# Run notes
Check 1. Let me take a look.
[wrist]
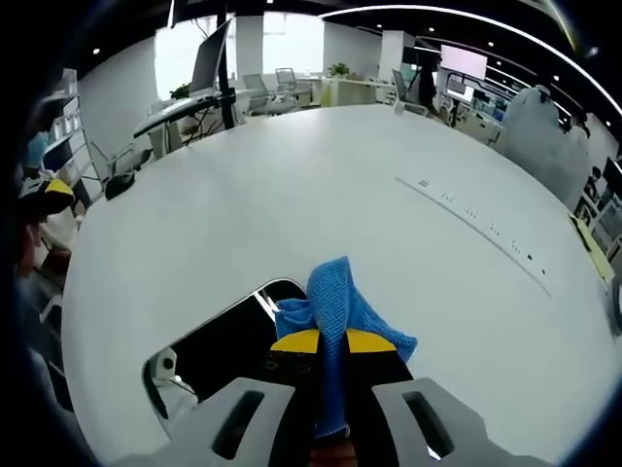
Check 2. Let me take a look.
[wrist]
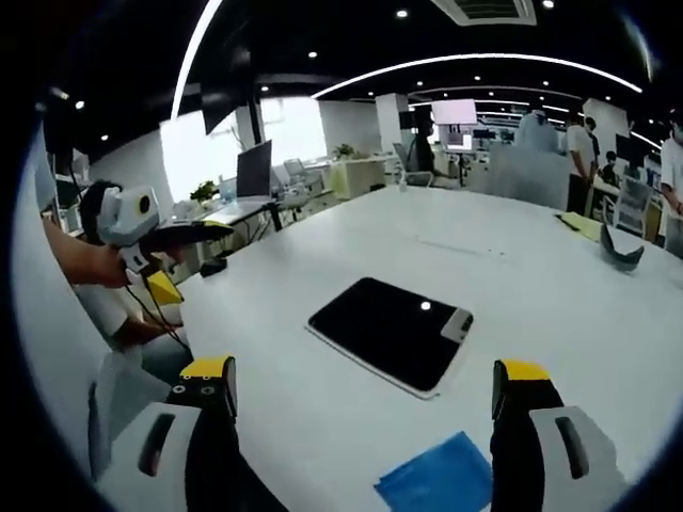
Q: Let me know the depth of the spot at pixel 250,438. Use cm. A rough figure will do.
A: 19 centimeters
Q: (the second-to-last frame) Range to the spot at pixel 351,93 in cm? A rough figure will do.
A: 306 centimeters
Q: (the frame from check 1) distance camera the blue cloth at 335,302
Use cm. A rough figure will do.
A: 12 centimeters
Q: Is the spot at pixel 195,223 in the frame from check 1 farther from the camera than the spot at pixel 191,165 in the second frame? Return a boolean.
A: False
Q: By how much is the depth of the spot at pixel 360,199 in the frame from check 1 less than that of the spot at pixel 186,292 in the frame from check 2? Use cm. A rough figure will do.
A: 27 centimeters
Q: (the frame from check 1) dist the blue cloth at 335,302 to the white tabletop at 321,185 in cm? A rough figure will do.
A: 18 centimeters
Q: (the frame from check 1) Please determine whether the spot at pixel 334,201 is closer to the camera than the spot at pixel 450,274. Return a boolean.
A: False
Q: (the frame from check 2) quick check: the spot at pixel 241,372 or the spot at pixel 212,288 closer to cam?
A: The spot at pixel 241,372
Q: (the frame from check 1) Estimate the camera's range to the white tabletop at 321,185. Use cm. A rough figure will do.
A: 26 centimeters
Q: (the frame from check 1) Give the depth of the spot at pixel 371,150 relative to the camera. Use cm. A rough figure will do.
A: 35 centimeters
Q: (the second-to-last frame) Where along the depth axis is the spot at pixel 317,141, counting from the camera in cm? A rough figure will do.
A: 37 centimeters
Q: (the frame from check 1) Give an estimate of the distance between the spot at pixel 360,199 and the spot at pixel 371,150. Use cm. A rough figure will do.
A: 17 centimeters
